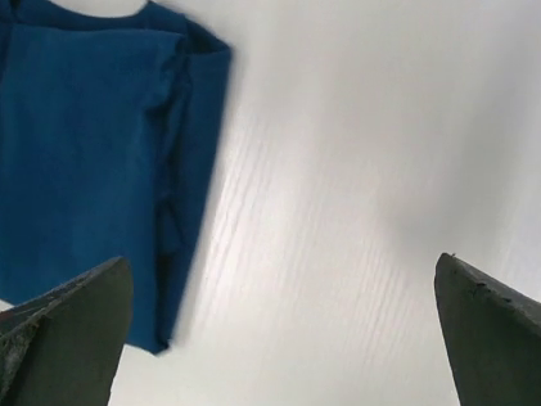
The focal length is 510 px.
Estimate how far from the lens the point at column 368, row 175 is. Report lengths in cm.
roughly 29 cm
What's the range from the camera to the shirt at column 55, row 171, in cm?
roughly 38 cm
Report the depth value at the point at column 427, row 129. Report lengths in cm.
roughly 28 cm
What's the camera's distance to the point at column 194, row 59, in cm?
roughly 34 cm
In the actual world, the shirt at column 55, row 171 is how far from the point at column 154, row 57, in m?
roughly 0.12 m
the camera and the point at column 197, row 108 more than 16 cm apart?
yes
